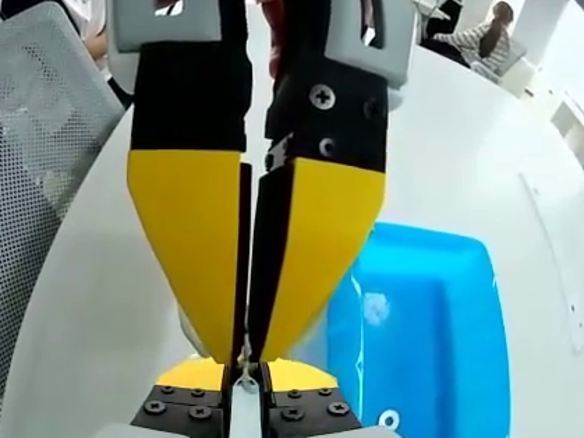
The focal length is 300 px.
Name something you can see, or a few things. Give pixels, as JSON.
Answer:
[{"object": "thin metal tweezers", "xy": [246, 359]}]

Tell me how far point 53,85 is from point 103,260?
0.18 metres

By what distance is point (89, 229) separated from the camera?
185 millimetres

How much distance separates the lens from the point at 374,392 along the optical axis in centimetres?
16.3

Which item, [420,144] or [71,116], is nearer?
[71,116]

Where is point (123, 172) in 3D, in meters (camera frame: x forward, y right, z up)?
(0.222, -0.144, 0.042)

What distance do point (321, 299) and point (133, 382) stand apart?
14.8 cm

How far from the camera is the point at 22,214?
16.7 cm

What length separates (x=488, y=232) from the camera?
0.28 meters

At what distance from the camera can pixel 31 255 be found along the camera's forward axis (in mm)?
173

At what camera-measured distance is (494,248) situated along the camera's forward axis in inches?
10.48

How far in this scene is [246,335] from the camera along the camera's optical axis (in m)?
0.07

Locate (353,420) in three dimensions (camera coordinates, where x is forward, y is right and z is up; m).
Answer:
(0.065, 0.019, -0.054)

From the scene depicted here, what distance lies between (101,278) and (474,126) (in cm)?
55.4

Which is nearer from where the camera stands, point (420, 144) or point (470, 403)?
point (470, 403)

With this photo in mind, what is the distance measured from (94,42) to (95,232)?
661 millimetres

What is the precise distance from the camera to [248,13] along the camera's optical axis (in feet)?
1.71

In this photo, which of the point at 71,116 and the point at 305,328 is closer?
the point at 305,328
